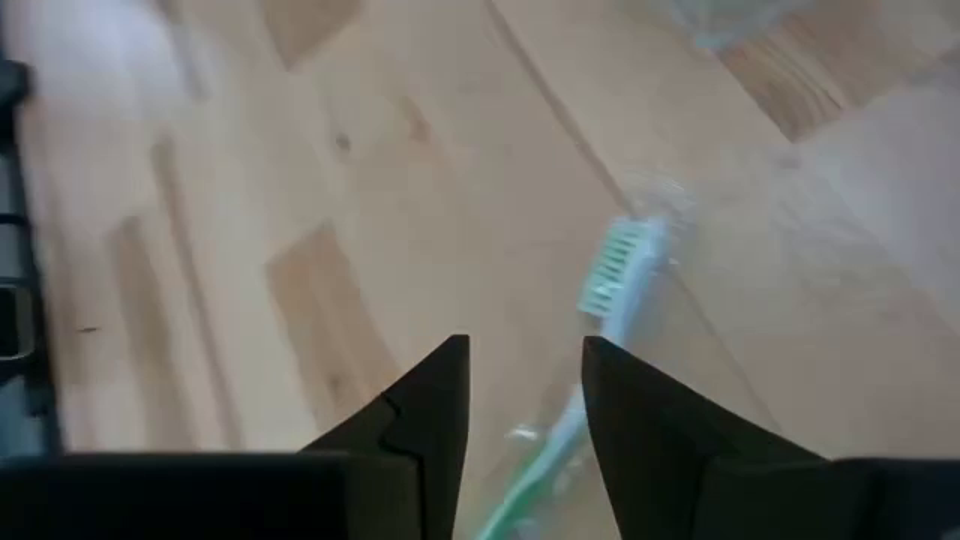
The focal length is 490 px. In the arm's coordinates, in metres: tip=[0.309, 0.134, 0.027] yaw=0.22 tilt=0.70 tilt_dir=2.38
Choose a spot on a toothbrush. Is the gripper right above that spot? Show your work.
Toothbrush: at (632, 255)
Spot straight below the gripper: (571, 360)
Error right in the picture ≈ 0.020 m
Error up in the picture ≈ 0.028 m
Picture right, in the arm's axes = (cos(yaw), sin(yaw)) = (cos(0.22), sin(0.22)) = (0.976, 0.218)
Picture up, in the arm's axes = (-sin(yaw), cos(yaw)) = (-0.218, 0.976)
Move = error right × picture right + error up × picture up = 0.020 × (0.976, 0.218) + 0.028 × (-0.218, 0.976) = (0.013, 0.032) m
Goal = tip + move = (0.309, 0.134) + (0.013, 0.032) = (0.322, 0.166) m
Distance to move = √(0.013² + 0.032²) = 0.035 m
Lined up (within 0.02 m)? 0.035 ≥ 0.02, so no
